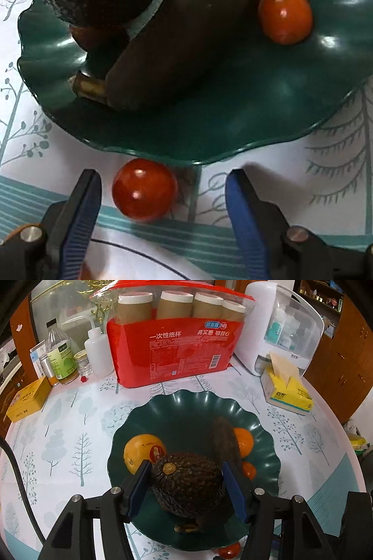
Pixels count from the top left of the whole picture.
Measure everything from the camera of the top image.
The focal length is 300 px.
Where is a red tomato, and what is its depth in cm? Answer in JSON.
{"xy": [145, 190], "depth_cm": 11.3}
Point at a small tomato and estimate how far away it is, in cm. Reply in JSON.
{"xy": [284, 16], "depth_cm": 12.9}
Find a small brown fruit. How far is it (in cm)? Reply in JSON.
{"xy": [91, 38], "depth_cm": 16.4}
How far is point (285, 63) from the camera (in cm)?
13.8
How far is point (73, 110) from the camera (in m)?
0.146
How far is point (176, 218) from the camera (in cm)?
12.6
